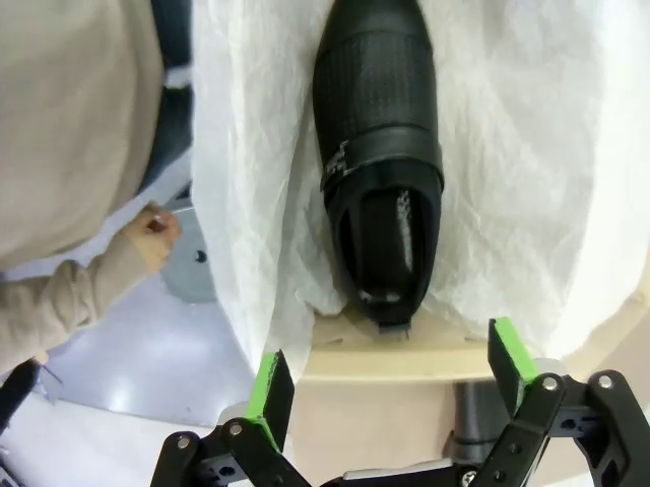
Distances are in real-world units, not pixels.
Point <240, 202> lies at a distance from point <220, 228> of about 4.8 cm.
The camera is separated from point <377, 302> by 24.3 cm.
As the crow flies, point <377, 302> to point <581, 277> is 14.5 cm.
